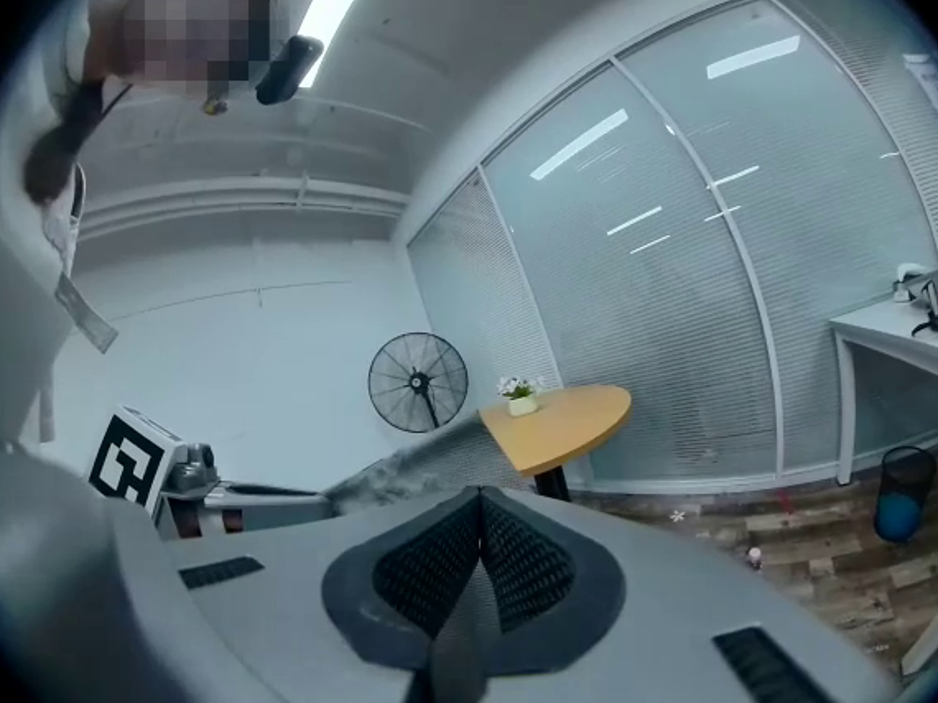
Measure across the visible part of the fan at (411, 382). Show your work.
Physical size ≈ 77.2 cm
Edge pixels: (369, 382), (468, 382)
Size in the image = 468 - 369 = 99 px
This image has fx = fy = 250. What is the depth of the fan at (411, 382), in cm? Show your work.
Depth = focal length * physical size / size in the image = 250 * 77.2 / 99 = 194.9 cm
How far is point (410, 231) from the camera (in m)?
2.190
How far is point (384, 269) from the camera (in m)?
2.310
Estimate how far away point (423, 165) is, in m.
1.886
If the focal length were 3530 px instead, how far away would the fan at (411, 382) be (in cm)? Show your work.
Depth = focal length * physical size / size in the image = 3530 * 77.2 / 99 = 2752.7 cm
